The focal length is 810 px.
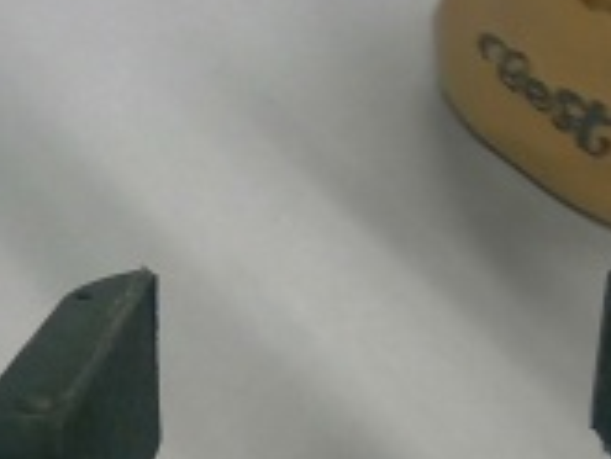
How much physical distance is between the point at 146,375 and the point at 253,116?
111 millimetres

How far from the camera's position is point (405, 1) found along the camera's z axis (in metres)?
0.210

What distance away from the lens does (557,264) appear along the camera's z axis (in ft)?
0.543

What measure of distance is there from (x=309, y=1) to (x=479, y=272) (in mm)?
90

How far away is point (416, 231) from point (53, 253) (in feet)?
0.268

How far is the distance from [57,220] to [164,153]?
29mm

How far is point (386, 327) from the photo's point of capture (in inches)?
6.40

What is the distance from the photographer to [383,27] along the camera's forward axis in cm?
20.7

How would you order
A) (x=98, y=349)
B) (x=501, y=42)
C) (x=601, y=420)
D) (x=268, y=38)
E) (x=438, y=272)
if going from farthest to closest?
(x=268, y=38) > (x=438, y=272) > (x=501, y=42) > (x=601, y=420) > (x=98, y=349)

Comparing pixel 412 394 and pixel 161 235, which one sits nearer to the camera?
pixel 412 394

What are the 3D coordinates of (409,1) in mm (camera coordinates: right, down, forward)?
(27, -58, 210)

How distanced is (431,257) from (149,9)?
107 mm

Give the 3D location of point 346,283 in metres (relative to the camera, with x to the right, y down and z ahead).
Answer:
(0.009, 0.011, 0.169)

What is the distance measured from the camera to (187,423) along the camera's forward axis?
157 millimetres

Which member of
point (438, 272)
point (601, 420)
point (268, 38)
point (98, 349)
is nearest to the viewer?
point (98, 349)

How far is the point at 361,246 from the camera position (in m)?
0.174

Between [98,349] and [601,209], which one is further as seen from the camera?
[601,209]

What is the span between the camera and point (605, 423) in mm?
99

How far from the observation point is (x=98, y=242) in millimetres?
183

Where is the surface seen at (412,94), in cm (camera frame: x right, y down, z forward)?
(2.6, -3.2, 19.4)

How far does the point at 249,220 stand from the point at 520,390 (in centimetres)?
6.9

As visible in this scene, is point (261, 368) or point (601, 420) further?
point (261, 368)

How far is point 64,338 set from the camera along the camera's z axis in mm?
81
